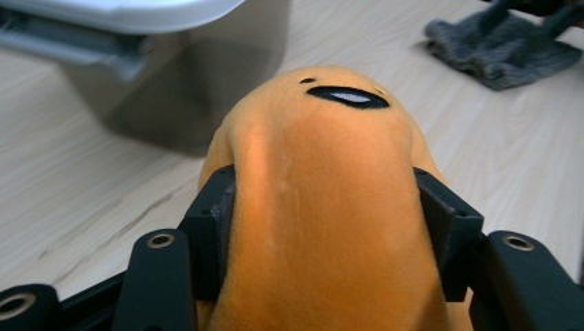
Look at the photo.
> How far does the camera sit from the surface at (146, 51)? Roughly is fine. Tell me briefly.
6 inches, roughly.
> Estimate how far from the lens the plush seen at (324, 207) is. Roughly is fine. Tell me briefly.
3 inches from the camera.
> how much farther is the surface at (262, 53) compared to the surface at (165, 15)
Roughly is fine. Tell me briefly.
About 5 inches.
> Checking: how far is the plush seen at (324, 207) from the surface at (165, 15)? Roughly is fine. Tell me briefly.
I'd say 5 inches.
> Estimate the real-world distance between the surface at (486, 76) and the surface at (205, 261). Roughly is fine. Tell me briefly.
I'd say 15 inches.
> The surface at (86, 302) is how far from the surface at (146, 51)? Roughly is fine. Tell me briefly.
That's roughly 5 inches.
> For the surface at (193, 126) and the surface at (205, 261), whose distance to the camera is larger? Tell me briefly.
The surface at (193, 126), by depth.
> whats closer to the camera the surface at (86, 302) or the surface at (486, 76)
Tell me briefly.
The surface at (86, 302), by the look of it.
